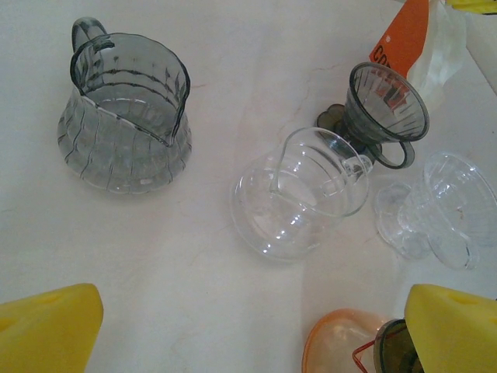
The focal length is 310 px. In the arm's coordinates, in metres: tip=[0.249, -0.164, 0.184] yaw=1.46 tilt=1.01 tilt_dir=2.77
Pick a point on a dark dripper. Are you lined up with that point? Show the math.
Dark dripper: pixel (386, 102)
Going straight down, the gripper lands at: (169, 332)
Offset right in the picture ≈ 0.220 m
Offset up in the picture ≈ 0.256 m
Picture right, in the arm's axes = (cos(yaw), sin(yaw)) = (cos(1.46), sin(1.46)) = (0.111, 0.994)
Picture up, in the arm's axes = (-sin(yaw), cos(yaw)) = (-0.994, 0.111)
Move = offset right * picture right + offset up * picture up = 0.220 * (0.111, 0.994) + 0.256 * (-0.994, 0.111) = (-0.230, 0.247) m
New position = tip + move = (0.249, -0.164) + (-0.230, 0.247) = (0.019, 0.083) m
Length of the move = sqrt((-0.230)^2 + 0.247^2) = 0.338 m
Lined up (within 0.02 m)? 0.338 >= 0.02, so no
